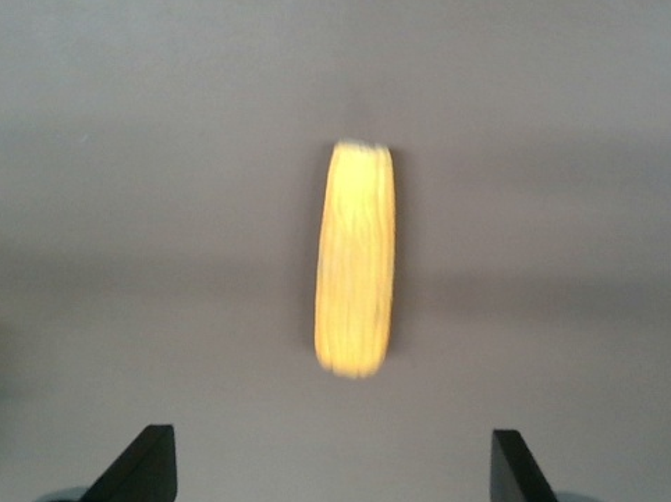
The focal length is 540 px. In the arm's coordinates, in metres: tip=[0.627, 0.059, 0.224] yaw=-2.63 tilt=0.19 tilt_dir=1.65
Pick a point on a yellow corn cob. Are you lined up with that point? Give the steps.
Yellow corn cob: pixel (357, 251)
Spot straight below the gripper: (375, 259)
Gap right in the picture ≈ -0.011 m
Gap up in the picture ≈ 0.006 m
Picture right, in the arm's axes = (cos(yaw), sin(yaw)) = (cos(-2.63), sin(-2.63)) = (-0.872, -0.490)
Picture up, in the arm's axes = (-sin(yaw), cos(yaw)) = (0.490, -0.872)
Move = gap right × picture right + gap up × picture up = -0.011 × (-0.872, -0.490) + 0.006 × (0.490, -0.872) = (0.013, 0.000) m
New position = tip + move = (0.627, 0.059) + (0.013, 0.000) = (0.640, 0.059) m
Length of the move = √(0.013² + 0.000²) = 0.013 m
Lined up (within 0.02 m)? 0.013 < 0.02, so yes
